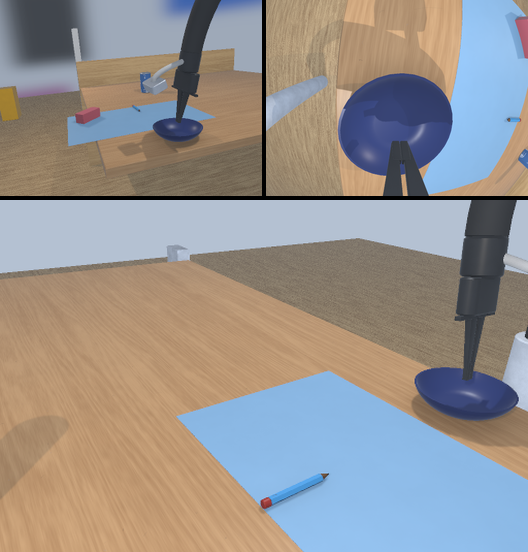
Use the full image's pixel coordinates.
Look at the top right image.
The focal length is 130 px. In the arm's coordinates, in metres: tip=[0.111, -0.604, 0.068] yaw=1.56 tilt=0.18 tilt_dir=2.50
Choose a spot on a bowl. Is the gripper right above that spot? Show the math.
Bowl: pixel (394, 120)
Where the gripper would land: (392, 124)
Error right in the picture ≈ 0.003 m
Error up in the picture ≈ 0.007 m
Picture right, in the arm's axes = (cos(yaw), sin(yaw)) = (cos(1.56), sin(1.56)) = (0.011, 1.000)
Picture up, in the arm's axes = (-sin(yaw), cos(yaw)) = (-1.000, 0.011)
Move = error right · picture right + error up · picture up = 0.003 · (0.011, 1.000) + 0.007 · (-1.000, 0.011) = (-0.007, 0.003) m
New position = tip + move = (0.111, -0.604) + (-0.007, 0.003) = (0.104, -0.601) m
Distance to move = √((-0.007)² + 0.003²) = 0.008 m
Lined up (within 0.02 m)? 0.008 < 0.02, so yes
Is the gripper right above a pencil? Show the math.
Pencil: pixel (514, 120)
Where the gripper would land: (392, 124)
Error right in the picture ≈ 0.329 m
Error up in the picture ≈ -0.014 m, after correcting for the viewing angle (in raw pixels, the point is above the landing spot)
Picture right, in the arm's axes = (cos(yaw), sin(yaw)) = (cos(1.56), sin(1.56)) = (0.011, 1.000)
Picture up, in the arm's axes = (-sin(yaw), cos(yaw)) = (-1.000, 0.011)
Move = error right · picture right + error up · picture up = 0.329 · (0.011, 1.000) + (-0.014) · (-1.000, 0.011) = (0.018, 0.329) m
New position = tip + move = (0.111, -0.604) + (0.018, 0.329) = (0.129, -0.275) m
Distance to move = √(0.018² + 0.329²) = 0.329 m
Lined up (within 0.02 m)? 0.329 ≥ 0.02, so no
